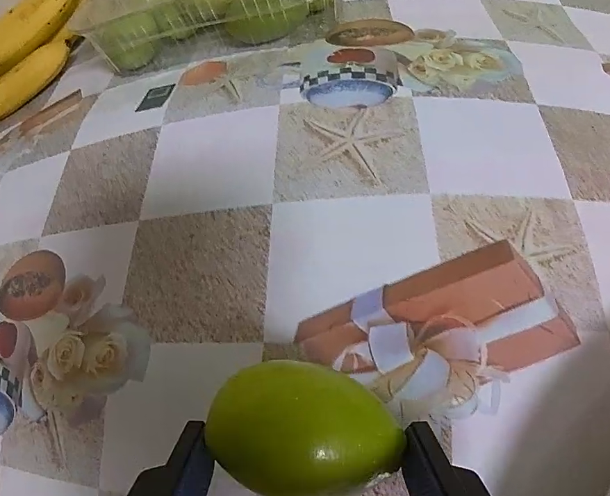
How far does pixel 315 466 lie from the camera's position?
0.088 meters

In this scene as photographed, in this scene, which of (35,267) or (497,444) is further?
(35,267)

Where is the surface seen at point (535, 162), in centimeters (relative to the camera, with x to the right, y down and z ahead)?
(10.3, -4.3, 17.2)

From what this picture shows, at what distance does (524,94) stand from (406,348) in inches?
6.01

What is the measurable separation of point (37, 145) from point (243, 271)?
0.198 metres

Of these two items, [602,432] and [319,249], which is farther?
[319,249]

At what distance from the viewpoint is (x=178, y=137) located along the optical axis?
0.215 meters

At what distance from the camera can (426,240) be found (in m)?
0.160

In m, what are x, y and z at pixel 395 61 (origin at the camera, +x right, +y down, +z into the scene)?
(0.049, -0.105, 0.218)

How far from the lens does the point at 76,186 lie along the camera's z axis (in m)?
0.215

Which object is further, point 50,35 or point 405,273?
point 50,35

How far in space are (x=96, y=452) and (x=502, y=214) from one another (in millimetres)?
190

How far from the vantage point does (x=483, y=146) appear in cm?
17.9

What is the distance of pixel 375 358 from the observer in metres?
0.142

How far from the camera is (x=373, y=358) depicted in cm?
14.2

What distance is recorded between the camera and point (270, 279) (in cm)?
16.4

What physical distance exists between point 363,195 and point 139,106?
6.05 inches

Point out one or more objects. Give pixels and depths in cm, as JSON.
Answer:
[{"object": "mango", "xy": [306, 432], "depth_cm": 9.0}]
